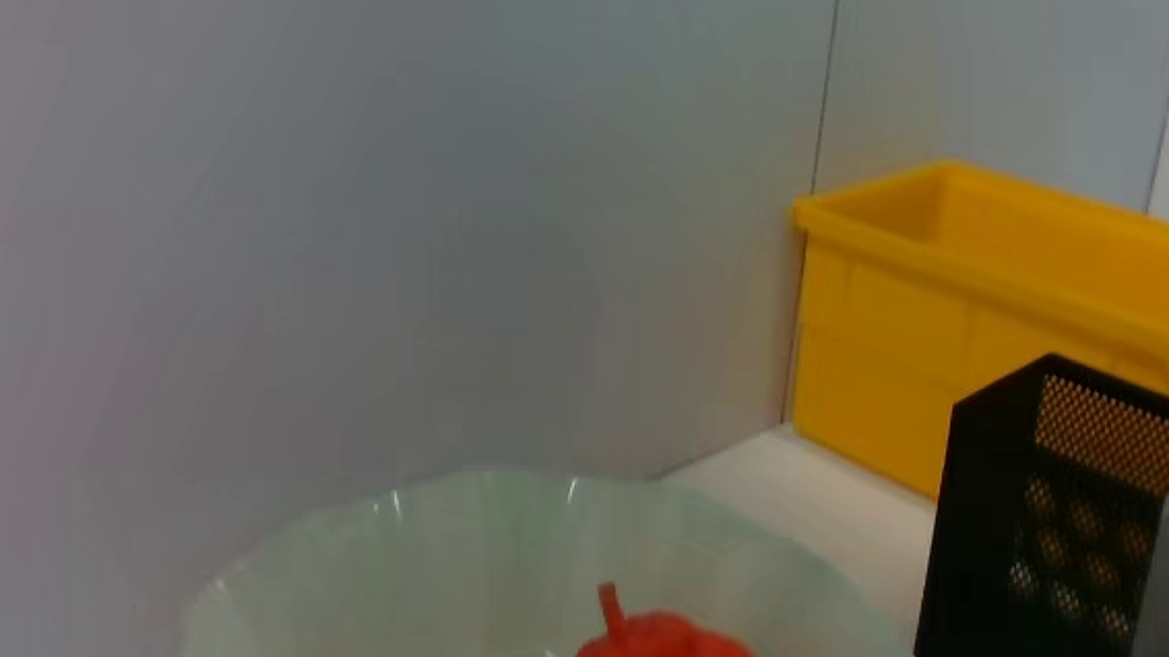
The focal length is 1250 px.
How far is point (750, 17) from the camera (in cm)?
52.2
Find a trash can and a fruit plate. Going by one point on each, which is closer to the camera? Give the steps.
Trash can: at (992, 296), depth ~ 52.2 cm
Fruit plate: at (414, 569), depth ~ 42.7 cm
Compare the depths: 42.7 < 52.2
Closer to the camera: fruit plate
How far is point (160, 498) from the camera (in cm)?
38.2
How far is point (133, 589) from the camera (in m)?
0.385
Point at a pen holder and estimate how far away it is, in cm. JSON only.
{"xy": [1075, 525], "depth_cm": 39.5}
